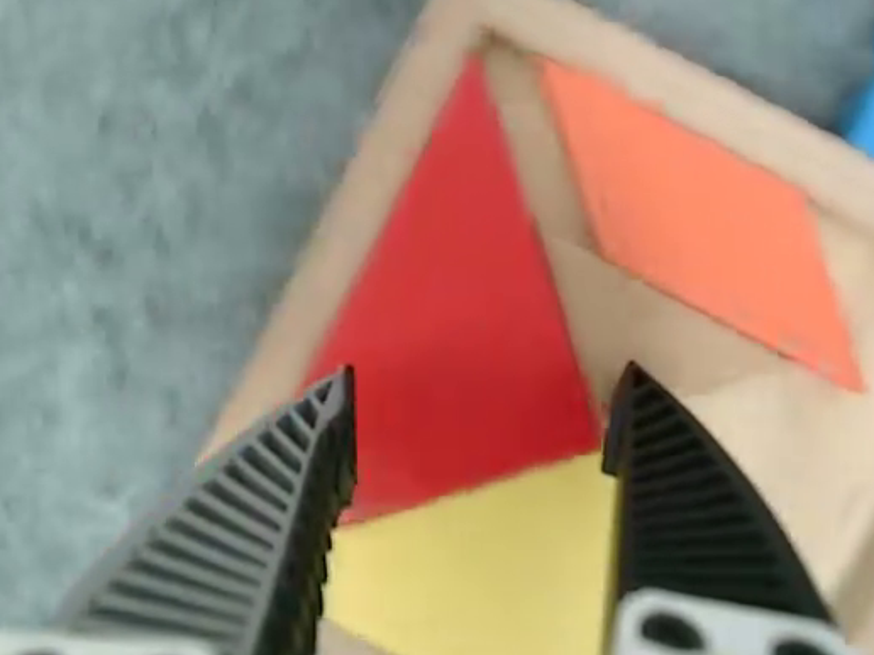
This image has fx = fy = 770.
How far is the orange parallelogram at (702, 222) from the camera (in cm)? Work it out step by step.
True size ≈ 2.3 cm
Endpoints: (665, 291), (738, 158)
Size in pixels = √((738 − 665)² + (291 − 158)²) = 152 px
Distance from the camera = focal length × true size / size in pixels = 770 × 2.3 / 152 = 11.7 cm
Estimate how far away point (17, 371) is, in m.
0.13
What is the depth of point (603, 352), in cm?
12.0
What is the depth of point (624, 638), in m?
0.07
